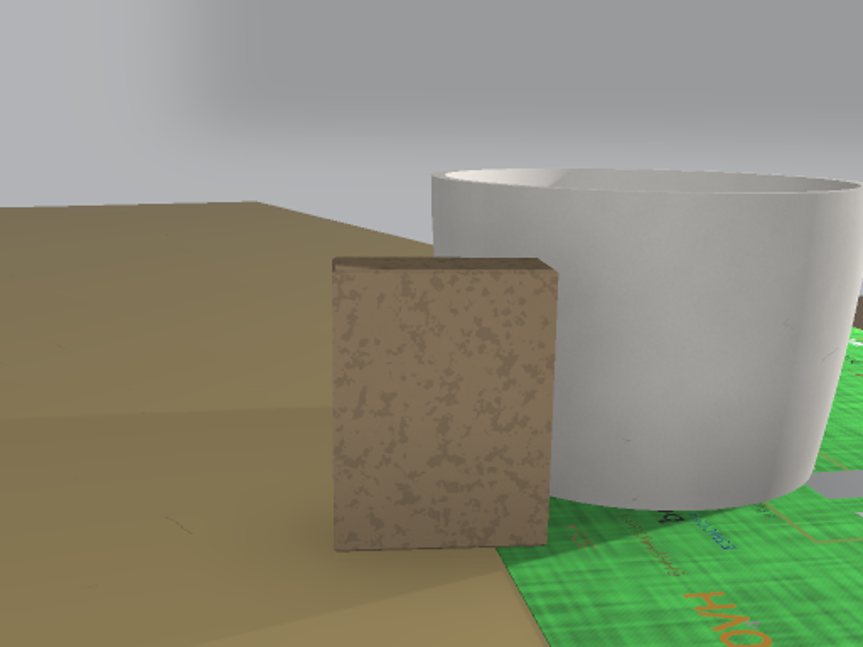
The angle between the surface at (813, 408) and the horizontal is 82 degrees.
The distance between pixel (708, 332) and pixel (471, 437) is 72 millimeters.
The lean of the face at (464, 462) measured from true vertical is 0 degrees.
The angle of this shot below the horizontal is 12 degrees.
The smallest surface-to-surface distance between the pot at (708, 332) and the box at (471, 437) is 5 millimeters.
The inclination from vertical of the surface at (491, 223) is 2 degrees.
